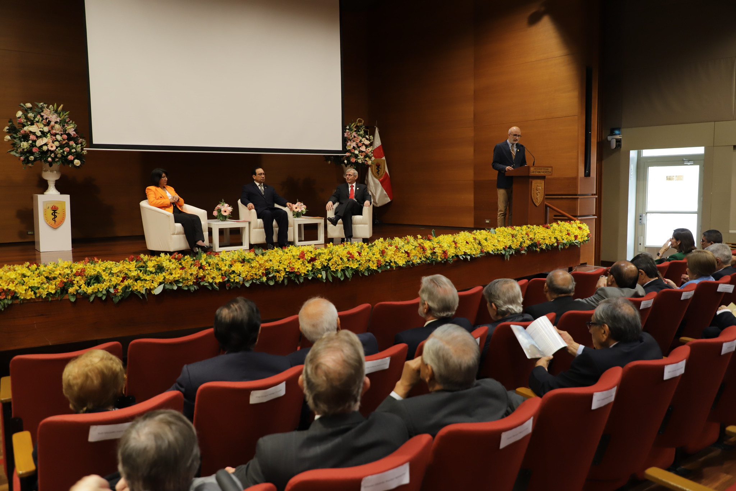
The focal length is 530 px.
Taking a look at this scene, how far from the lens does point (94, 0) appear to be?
5754 millimetres

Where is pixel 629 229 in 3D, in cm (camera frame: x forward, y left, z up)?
(859, -426, 26)

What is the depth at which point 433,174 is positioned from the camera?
9.65 meters

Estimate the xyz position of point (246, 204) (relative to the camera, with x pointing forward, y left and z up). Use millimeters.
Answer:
(6246, 1435, 481)

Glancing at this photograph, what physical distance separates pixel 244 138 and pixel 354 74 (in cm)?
405

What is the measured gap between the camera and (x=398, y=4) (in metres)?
9.81

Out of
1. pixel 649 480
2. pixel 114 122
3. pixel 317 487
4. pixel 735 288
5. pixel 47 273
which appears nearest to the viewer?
pixel 317 487

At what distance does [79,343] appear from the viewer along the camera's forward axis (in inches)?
173

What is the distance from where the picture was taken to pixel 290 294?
420cm

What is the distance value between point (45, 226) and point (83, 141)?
103 centimetres

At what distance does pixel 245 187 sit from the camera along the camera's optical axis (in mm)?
6359

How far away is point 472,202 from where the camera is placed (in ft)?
29.8

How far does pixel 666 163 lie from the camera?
8266 millimetres

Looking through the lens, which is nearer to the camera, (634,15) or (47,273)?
(47,273)

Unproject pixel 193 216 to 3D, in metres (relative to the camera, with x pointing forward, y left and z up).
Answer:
(5.53, 1.83, 0.31)

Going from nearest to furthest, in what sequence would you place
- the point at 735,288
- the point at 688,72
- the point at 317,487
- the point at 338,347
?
the point at 317,487, the point at 338,347, the point at 735,288, the point at 688,72

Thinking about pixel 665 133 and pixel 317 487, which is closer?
pixel 317 487

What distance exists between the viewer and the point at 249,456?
6.03ft

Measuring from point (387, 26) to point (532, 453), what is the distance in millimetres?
9629

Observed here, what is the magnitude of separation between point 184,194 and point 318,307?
636cm

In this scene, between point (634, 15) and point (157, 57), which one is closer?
point (157, 57)

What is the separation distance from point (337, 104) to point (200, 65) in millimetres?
2035

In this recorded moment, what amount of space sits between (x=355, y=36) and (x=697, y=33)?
570 cm
